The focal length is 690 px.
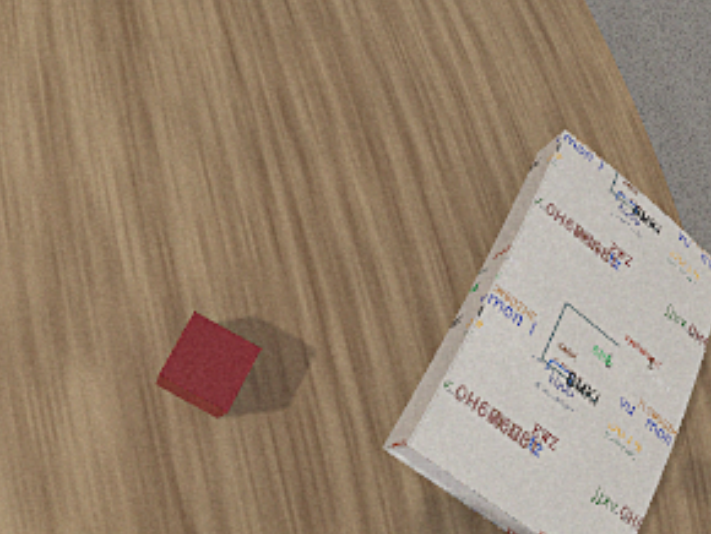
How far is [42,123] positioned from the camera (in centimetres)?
29.2

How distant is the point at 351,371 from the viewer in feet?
0.999

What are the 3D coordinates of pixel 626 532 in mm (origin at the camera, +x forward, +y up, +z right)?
(295, -121, 133)

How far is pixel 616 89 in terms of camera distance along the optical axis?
0.416 meters

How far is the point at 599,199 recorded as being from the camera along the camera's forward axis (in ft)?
1.129

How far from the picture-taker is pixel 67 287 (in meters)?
0.275

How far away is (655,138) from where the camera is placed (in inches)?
65.10

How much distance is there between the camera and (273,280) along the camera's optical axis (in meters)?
0.305

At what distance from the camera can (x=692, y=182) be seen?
1.655m
